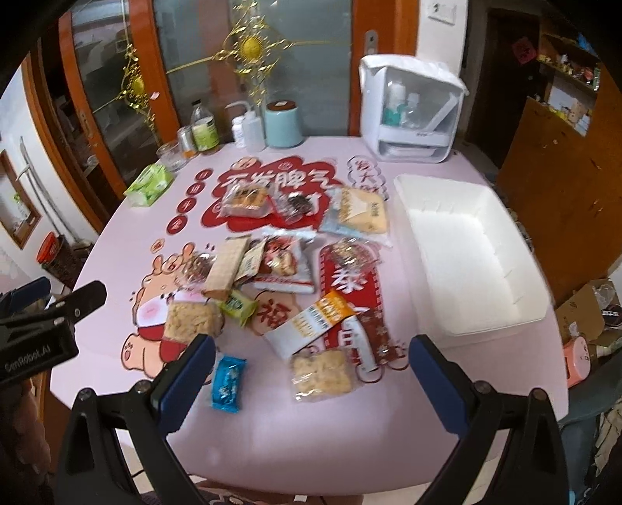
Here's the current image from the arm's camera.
Q1. What's the distance from my viewpoint to the pale cracker pack seen at [322, 373] in millimetres? No need to be exact. Leave out the unit.
A1. 273

Q2. Please identify which of pixel [322, 318] and pixel [443, 150] is nearest the camera.
A2. pixel [322, 318]

Q3. Distance from camera: which is greater, pixel [434, 330] or the white bin seen at [472, 249]?
A3. white bin seen at [472, 249]

Q4. what depth is pixel [306, 194] at
I need it in millimetres. No need to be exact. Leave out the unit.
A4. 516

Q5. From where this photo was taken, how far away is pixel [459, 250] in millimetres? No need to be exact. Leave out the unit.
A5. 411

